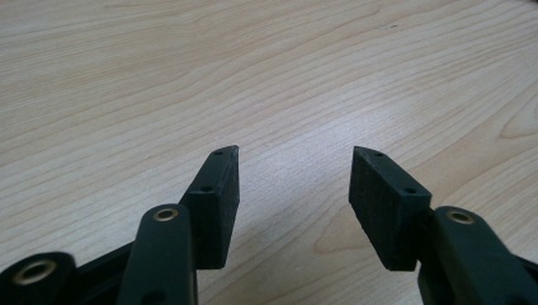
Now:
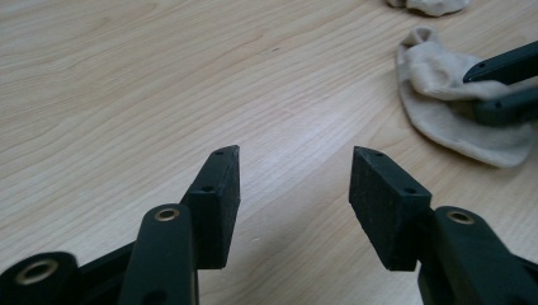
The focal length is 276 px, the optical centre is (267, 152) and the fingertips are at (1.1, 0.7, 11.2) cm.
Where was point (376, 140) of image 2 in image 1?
[510, 127]
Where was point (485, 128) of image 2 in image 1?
out of view
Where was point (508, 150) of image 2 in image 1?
out of view
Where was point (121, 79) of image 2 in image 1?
[243, 37]
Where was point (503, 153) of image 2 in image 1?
out of view
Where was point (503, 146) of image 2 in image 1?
out of view
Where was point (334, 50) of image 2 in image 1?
[456, 32]
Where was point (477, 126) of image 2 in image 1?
out of view
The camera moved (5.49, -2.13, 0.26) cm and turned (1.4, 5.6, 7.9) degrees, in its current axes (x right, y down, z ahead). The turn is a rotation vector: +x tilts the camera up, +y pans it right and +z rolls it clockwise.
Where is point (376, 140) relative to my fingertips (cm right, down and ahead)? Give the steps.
In image 1: (510, 127)
Lens distortion: small
Corrected for the turn = (510, 127) rotated by (-1.4, -5.6, -7.9) degrees = (461, 107)
Shift in x = 461 - 376 = 85 px
Pixels from centre = 461 - 267 = 194 px
Depth = (focal length * move right - pixels from centre * move ahead) / shift = (276 * 5.49 - 194 * 0.26) / 85 = (1515.24 - 50.44) / 85 = 1464.8 / 85 = 17.2 cm
Right of the camera = (x - centre x) * depth / focal length = (376 - 267) * 17.2 / 276 = 6.8 cm
Down from the camera = (y - centre y) * depth / focal length = (140 - 152) * 17.2 / 276 = -0.7 cm
From the fingertips = (right, down, depth) - fingertips = (6.8, -0.7, 17.2) - (1.1, 0.7, 11.2) = (5.7, -1.4, 6.0) cm
Between the fingers? no
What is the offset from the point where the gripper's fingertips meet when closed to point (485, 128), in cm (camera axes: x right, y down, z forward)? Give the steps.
In image 1: out of view, so can't triangulate
Estimated depth ≈ 16.3 cm
Right of the camera = (x - centre x) * depth / focal length = (485 - 267) * 16.3 / 276 = 12.9 cm
Down from the camera = (y - centre y) * depth / focal length = (128 - 152) * 16.3 / 276 = -1.4 cm
From the fingertips = (right, down, depth) - fingertips = (12.9, -1.4, 16.3) - (1.1, 0.7, 11.2) = (11.8, -2.1, 5.1) cm
Between the fingers? no
